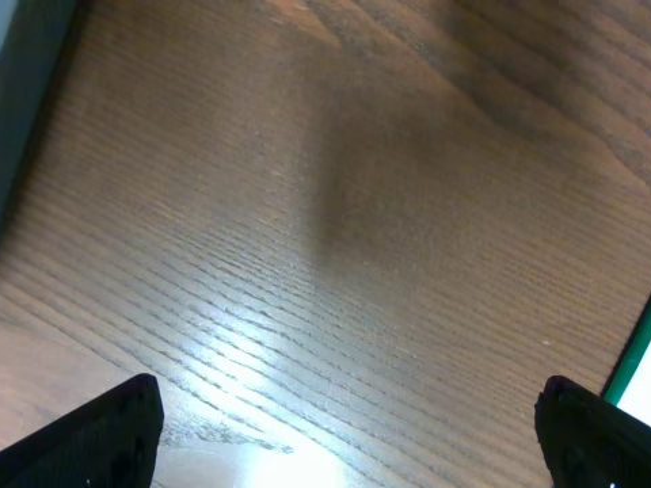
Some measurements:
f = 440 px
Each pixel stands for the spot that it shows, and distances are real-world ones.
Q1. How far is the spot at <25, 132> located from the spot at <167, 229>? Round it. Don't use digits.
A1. seven centimetres

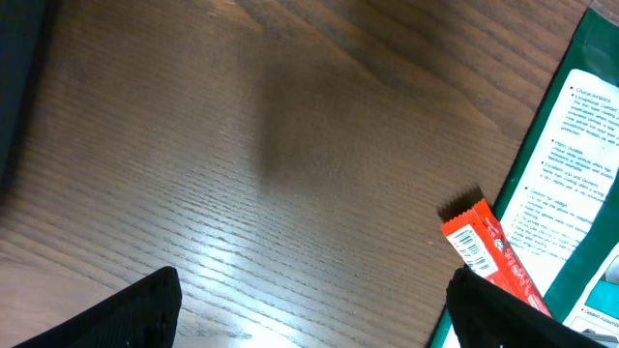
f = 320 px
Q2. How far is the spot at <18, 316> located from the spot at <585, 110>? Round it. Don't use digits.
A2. thirty-eight centimetres

